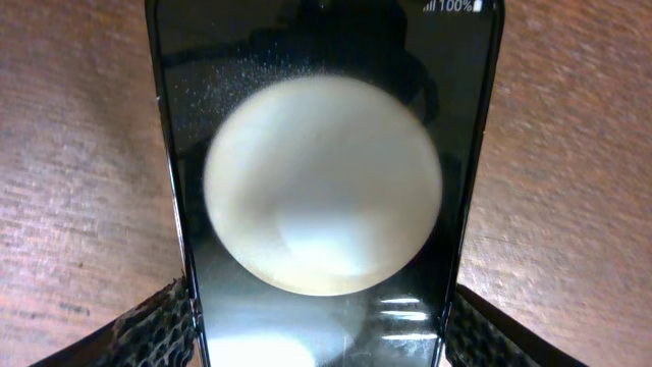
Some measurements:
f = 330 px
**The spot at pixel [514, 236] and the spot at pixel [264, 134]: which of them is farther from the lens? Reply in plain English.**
The farther one is the spot at pixel [514, 236].

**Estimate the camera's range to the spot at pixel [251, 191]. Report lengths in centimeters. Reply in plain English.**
7.6 centimetres, roughly.

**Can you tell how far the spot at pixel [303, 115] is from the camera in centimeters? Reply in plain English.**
About 7.1 centimetres.

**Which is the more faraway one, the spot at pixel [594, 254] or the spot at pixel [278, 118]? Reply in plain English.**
The spot at pixel [594, 254] is the farther one.

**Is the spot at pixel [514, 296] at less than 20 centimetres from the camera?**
Yes

